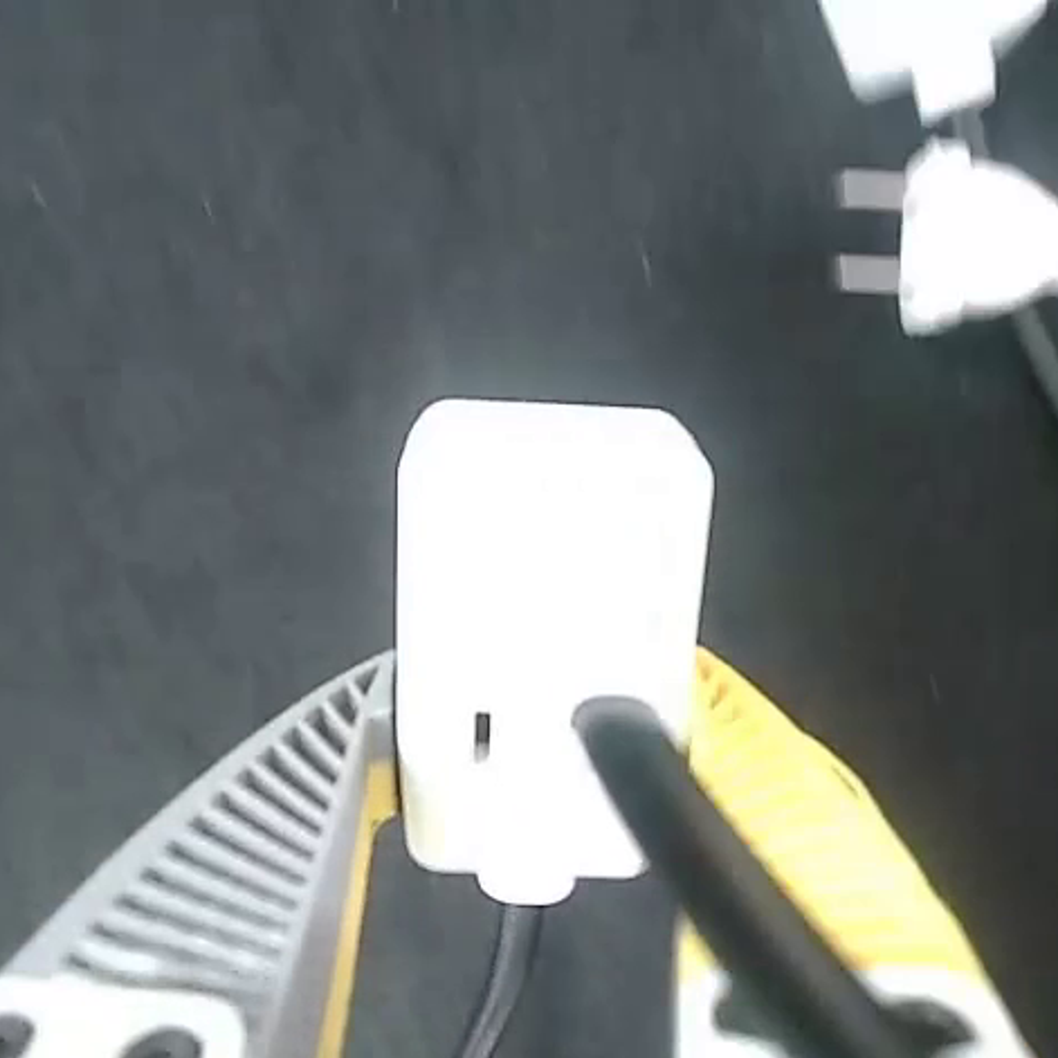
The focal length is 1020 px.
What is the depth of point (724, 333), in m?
0.177
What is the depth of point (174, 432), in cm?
18.8
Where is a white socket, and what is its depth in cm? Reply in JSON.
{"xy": [551, 585], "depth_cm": 10.4}
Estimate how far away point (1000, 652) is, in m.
0.176
